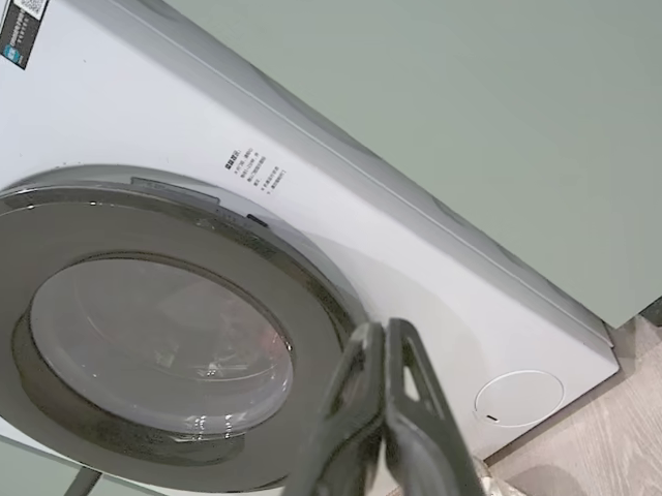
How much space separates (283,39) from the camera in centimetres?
39.9

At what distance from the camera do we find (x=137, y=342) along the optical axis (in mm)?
631

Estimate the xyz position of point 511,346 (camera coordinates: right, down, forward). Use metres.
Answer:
(0.211, 0.117, 0.566)

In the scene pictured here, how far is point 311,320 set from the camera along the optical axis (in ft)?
1.679

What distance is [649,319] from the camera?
1.885ft

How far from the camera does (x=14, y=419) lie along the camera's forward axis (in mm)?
643

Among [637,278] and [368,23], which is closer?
[368,23]

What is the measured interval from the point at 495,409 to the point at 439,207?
30.1 cm

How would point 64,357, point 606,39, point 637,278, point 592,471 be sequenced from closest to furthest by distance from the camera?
point 606,39
point 637,278
point 592,471
point 64,357

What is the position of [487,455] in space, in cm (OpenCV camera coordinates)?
(22.4, 29.9, 69.4)

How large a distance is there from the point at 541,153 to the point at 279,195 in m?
0.241

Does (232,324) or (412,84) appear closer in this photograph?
(412,84)

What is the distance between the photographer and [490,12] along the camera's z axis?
14.88 inches

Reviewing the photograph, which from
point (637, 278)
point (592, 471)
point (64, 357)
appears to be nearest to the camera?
point (637, 278)

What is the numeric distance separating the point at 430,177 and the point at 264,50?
0.178m

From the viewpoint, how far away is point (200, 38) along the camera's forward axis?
42.0 cm

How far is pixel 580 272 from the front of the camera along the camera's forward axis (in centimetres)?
50.5

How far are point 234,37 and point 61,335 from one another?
42.3 cm

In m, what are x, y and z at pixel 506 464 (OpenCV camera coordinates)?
(0.252, 0.314, 0.693)

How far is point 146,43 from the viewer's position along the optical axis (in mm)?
412

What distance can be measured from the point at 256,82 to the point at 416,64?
0.138 m

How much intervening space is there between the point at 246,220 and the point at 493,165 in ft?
0.759

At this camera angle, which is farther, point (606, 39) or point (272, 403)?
point (272, 403)
